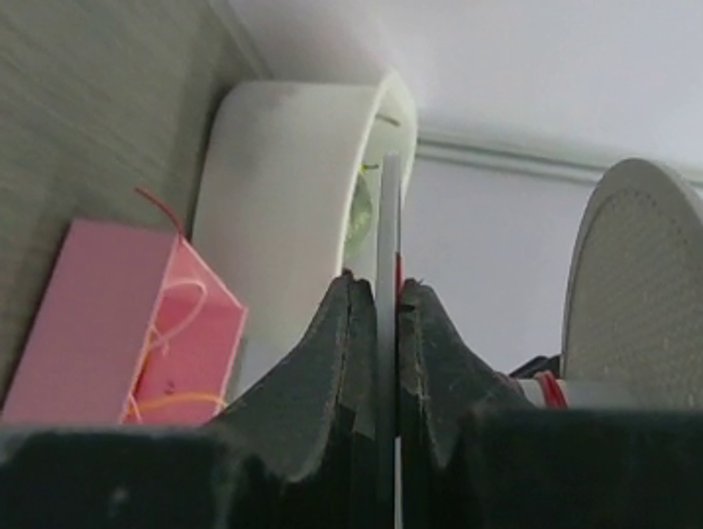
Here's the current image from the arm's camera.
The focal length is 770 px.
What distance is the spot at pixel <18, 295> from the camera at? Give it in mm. 453
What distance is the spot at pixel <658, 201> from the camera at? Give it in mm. 162
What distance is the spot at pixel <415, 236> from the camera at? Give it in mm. 974
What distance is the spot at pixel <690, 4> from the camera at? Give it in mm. 553
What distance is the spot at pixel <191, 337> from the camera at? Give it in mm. 621
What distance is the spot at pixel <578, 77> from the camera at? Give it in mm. 716
